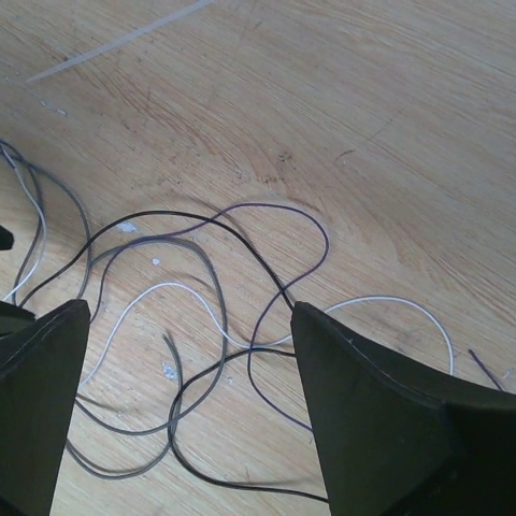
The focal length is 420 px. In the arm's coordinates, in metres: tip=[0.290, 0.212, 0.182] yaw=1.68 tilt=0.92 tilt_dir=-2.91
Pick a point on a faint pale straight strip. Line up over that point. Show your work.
Faint pale straight strip: at (84, 58)
Where the gripper would land: (232, 292)
Error right in the image ≈ -0.114 m
Error up in the image ≈ 0.182 m
Image right, in the arm's axes = (cos(yaw), sin(yaw)) = (cos(1.68), sin(1.68)) = (-0.109, 0.994)
Image up, in the arm's axes = (-sin(yaw), cos(yaw)) = (-0.994, -0.109)
Move = error right · image right + error up · image up = -0.114 · (-0.109, 0.994) + 0.182 · (-0.994, -0.109) = (-0.168, -0.133) m
Target = tip + move = (0.290, 0.212) + (-0.168, -0.133) = (0.122, 0.079) m
Distance to move = √((-0.168)² + (-0.133)²) = 0.214 m
Lined up before moving (within 0.02 m)? 0.214 ≥ 0.02, so no
